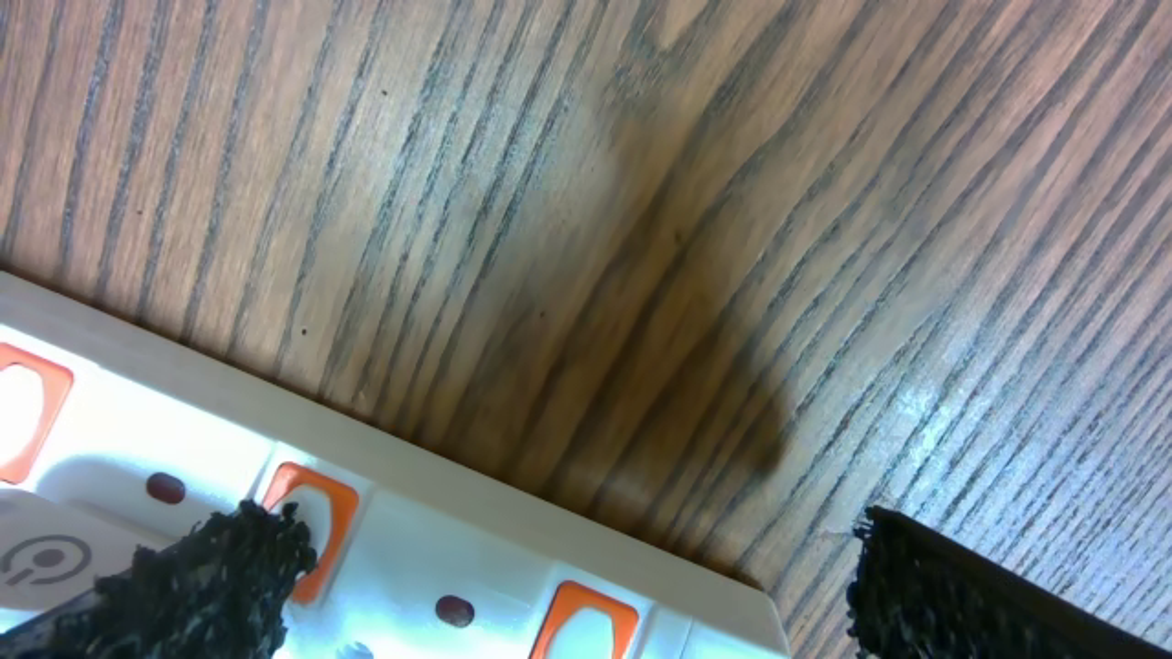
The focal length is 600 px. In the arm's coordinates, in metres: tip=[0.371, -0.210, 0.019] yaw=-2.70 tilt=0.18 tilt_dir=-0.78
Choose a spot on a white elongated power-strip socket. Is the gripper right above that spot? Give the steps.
White elongated power-strip socket: at (469, 573)
Going straight down, the gripper lands at: (589, 463)
Error right in the image ≈ -0.020 m
Error up in the image ≈ -0.010 m
Image right, in the arm's axes = (cos(yaw), sin(yaw)) = (cos(-2.70), sin(-2.70)) = (-0.904, -0.427)
Image up, in the arm's axes = (-sin(yaw), cos(yaw)) = (0.427, -0.904)
Move = error right · image right + error up · image up = -0.020 · (-0.904, -0.427) + (-0.010) · (0.427, -0.904) = (0.014, 0.018) m
New position = tip + move = (0.371, -0.210) + (0.014, 0.018) = (0.385, -0.192) m
Length of the move = √(0.014² + 0.018²) = 0.023 m
Lined up (within 0.02 m)? 0.023 ≥ 0.02, so no
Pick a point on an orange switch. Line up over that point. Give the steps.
Orange switch: at (295, 476)
Going straight down, the gripper lands at: (589, 463)
Error right in the image ≈ -0.051 m
Error up in the image ≈ 0.006 m, after correcting for the viewing angle (in raw pixels, the point is below the landing spot)
Image right, in the arm's axes = (cos(yaw), sin(yaw)) = (cos(-2.70), sin(-2.70)) = (-0.904, -0.427)
Image up, in the arm's axes = (-sin(yaw), cos(yaw)) = (0.427, -0.904)
Move = error right · image right + error up · image up = -0.051 · (-0.904, -0.427) + 0.006 · (0.427, -0.904) = (0.049, 0.016) m
New position = tip + move = (0.371, -0.210) + (0.049, 0.016) = (0.420, -0.194) m
Length of the move = √(0.049² + 0.016²) = 0.052 m
Lined up already (within 0.02 m)? 0.052 ≥ 0.02, so no
